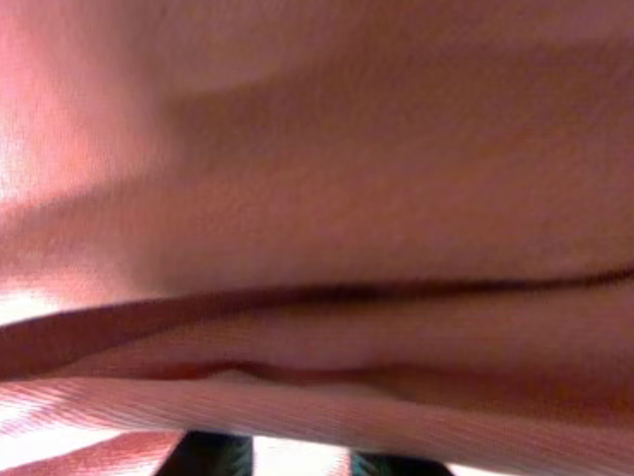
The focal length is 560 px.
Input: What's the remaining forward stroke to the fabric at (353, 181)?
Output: 0.4 in
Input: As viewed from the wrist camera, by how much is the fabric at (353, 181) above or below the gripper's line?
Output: 1.5 in up
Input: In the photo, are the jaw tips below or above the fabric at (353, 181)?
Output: below
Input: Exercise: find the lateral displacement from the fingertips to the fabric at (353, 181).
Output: 0.3 in to the right
